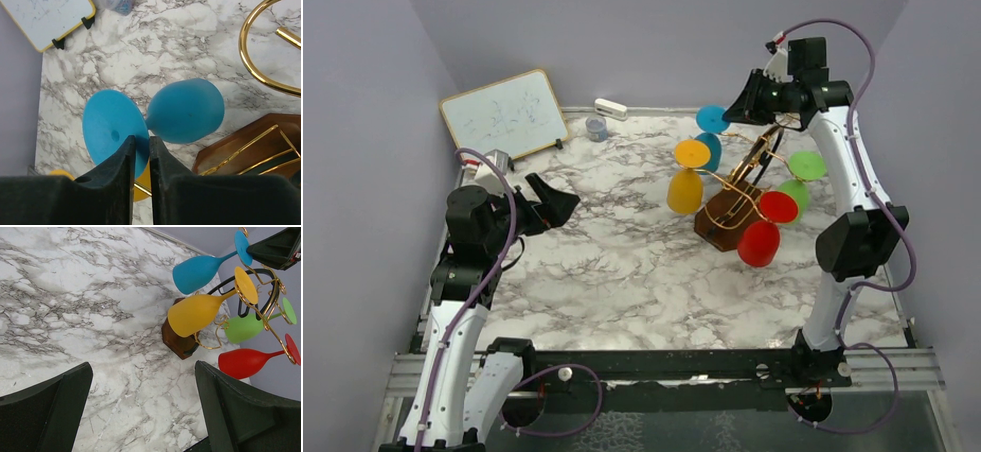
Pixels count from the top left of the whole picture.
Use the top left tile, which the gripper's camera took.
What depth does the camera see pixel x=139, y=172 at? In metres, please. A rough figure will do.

0.15

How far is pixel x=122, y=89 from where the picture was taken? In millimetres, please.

523

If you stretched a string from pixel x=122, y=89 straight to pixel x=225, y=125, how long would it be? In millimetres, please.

268

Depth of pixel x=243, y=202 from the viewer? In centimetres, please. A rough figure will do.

3

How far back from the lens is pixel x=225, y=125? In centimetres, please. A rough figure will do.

38

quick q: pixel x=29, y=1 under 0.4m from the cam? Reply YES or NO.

NO

